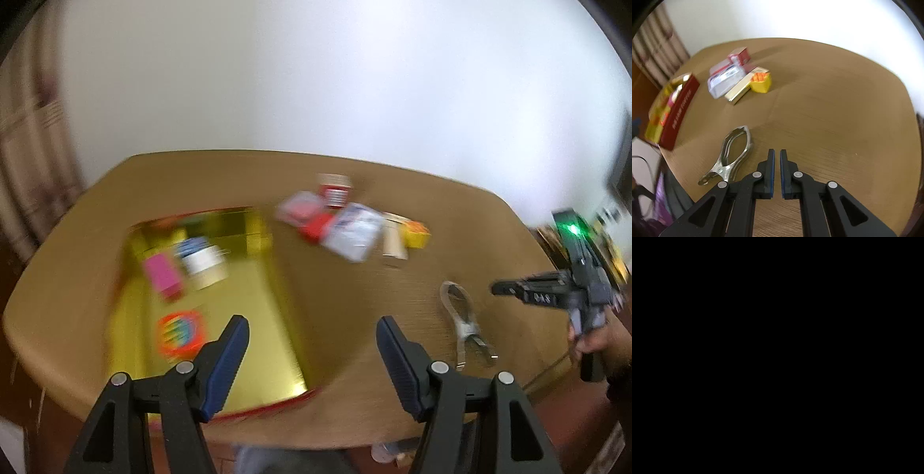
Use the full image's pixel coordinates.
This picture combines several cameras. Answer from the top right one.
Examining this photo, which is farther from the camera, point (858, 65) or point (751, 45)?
point (751, 45)

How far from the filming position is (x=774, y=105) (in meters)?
0.19

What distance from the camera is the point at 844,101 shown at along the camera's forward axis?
17.5 cm

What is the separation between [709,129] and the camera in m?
0.19

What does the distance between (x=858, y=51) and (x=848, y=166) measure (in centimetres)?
36.8

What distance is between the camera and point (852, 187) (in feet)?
0.37

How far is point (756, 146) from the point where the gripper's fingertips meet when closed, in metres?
0.05

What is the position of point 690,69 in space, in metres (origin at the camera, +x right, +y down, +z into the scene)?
(-0.447, -0.284, 0.397)

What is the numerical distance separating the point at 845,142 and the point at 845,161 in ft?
0.09

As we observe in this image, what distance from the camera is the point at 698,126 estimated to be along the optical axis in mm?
202

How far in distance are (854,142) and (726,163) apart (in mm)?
199

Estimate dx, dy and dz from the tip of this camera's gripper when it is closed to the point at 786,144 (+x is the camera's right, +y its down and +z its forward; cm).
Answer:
(1.3, -0.8, 2.9)

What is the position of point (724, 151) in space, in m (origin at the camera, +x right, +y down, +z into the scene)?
(-0.083, 0.042, 0.160)

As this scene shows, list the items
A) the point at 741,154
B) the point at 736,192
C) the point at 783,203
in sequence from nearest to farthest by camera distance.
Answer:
1. the point at 736,192
2. the point at 783,203
3. the point at 741,154

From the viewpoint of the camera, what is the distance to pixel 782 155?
0.338 feet

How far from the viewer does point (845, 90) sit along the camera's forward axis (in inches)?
7.31

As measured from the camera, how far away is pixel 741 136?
0.17 metres

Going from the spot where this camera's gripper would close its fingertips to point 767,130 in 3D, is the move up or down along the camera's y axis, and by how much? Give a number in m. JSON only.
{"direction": "up", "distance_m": 0.026}

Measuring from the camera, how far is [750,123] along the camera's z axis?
0.601 feet

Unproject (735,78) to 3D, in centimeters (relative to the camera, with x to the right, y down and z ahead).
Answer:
(-8.4, -9.4, 20.4)

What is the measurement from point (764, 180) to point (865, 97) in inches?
9.16

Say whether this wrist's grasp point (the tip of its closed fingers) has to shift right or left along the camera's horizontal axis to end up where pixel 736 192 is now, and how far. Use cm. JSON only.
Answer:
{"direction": "left", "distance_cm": 2.9}

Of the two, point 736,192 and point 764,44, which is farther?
point 764,44

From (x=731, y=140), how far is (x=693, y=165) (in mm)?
103

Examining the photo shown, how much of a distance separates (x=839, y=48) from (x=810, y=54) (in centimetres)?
12.7

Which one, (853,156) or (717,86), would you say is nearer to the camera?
(853,156)

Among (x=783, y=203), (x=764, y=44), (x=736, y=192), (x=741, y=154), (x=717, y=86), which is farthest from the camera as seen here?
(x=764, y=44)
